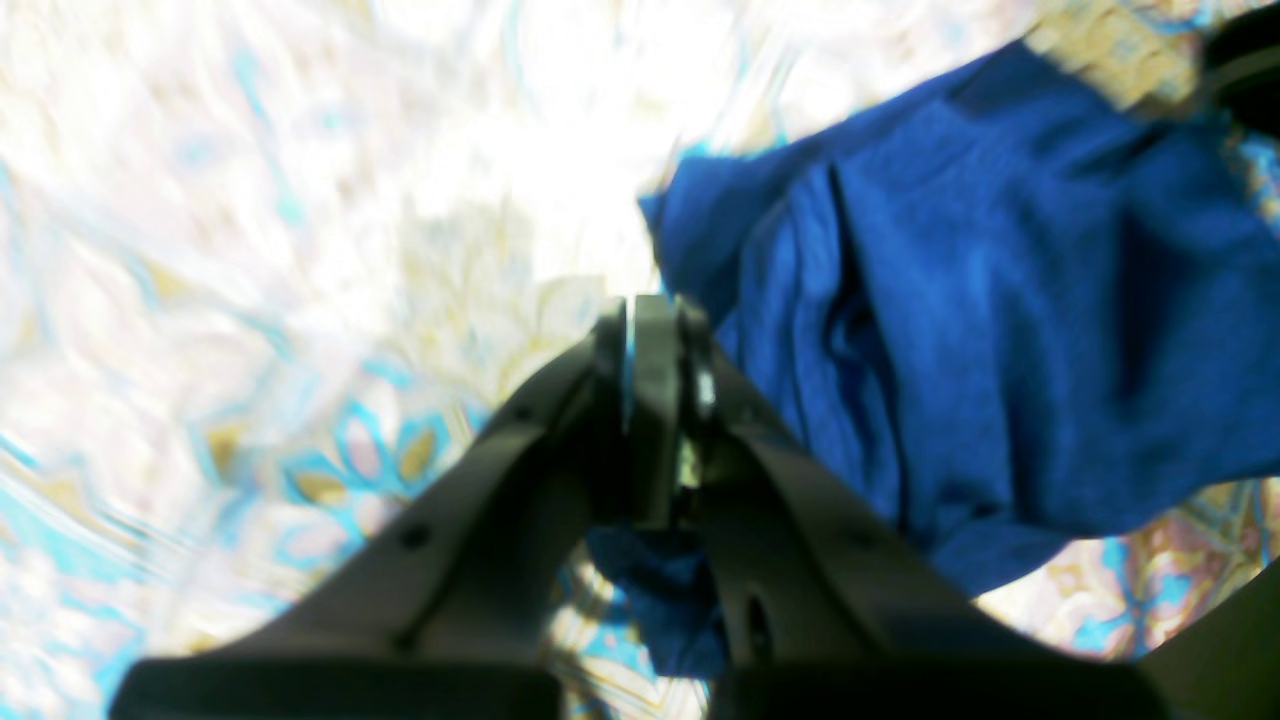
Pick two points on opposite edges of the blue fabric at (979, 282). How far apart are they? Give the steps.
Physical size ≈ 17.5 cm
Endpoints: (902, 96), (1084, 536)
Apparent size = √((1084 − 902)² + (536 − 96)²) = 476 px
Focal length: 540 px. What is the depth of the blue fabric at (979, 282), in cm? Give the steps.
Depth = focal length × physical size / apparent size = 540 × 17.5 / 476 = 19.9 cm
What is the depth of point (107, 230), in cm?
16.4
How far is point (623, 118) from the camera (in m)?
0.188
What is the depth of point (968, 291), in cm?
19.3
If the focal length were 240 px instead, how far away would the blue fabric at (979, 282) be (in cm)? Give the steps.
Depth = focal length × physical size / apparent size = 240 × 17.5 / 476 = 8.8 cm
